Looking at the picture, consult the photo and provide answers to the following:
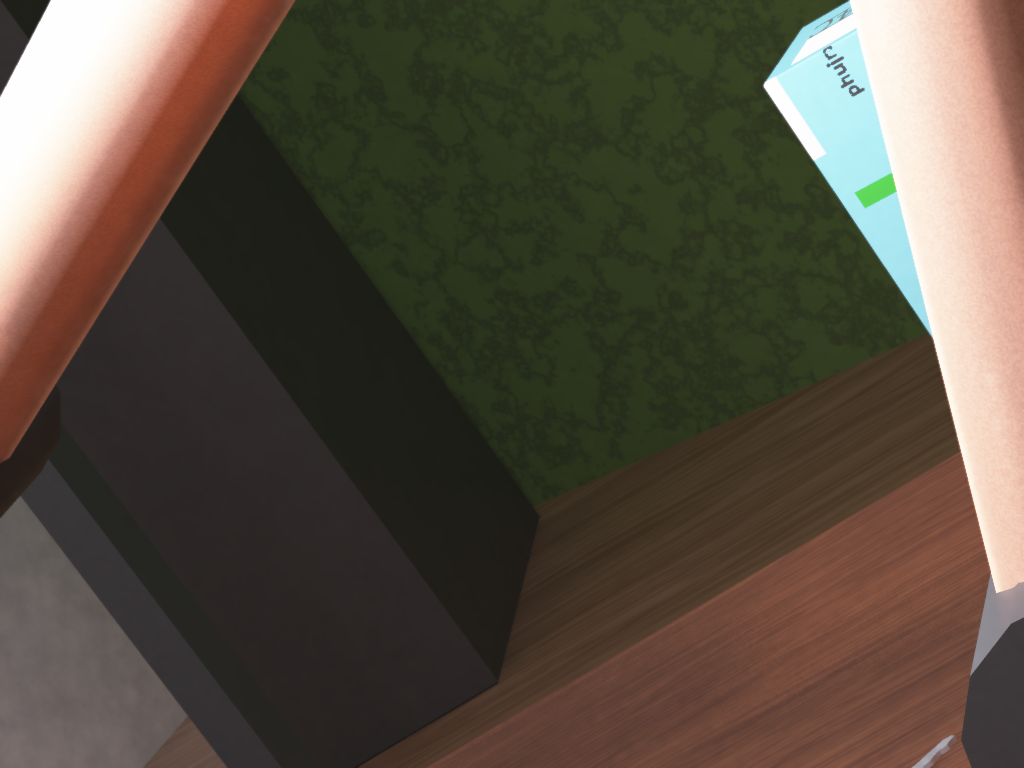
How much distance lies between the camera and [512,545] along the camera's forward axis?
13.754ft

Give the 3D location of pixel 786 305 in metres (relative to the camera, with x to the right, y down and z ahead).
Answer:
(0.375, -0.107, 4.078)

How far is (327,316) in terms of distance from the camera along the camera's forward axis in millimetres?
4033

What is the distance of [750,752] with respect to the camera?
1171 mm

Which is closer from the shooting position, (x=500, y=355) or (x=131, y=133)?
(x=131, y=133)

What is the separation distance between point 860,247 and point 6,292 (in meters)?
3.219

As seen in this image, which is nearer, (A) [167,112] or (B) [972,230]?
(B) [972,230]

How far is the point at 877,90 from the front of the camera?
0.599 metres

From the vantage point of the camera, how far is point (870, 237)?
1.107 meters

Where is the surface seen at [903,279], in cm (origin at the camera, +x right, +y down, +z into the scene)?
(14.6, -3.9, 111.0)

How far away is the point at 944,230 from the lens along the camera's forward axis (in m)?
0.596

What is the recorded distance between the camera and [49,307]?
2.705 ft

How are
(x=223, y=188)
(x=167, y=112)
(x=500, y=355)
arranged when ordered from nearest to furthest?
(x=167, y=112) → (x=223, y=188) → (x=500, y=355)

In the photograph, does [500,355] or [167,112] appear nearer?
[167,112]

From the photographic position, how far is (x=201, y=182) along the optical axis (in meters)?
3.883

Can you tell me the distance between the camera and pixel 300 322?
3922mm

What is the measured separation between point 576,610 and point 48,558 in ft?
3.387

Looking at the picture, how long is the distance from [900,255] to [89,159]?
0.421 metres

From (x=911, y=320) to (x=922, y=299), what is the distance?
114.83 inches

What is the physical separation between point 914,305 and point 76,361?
8.932 feet

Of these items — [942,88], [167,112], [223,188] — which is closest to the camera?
[942,88]

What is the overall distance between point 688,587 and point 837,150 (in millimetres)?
2626

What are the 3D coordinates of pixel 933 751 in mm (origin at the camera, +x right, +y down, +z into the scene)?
(150, 131, 1060)
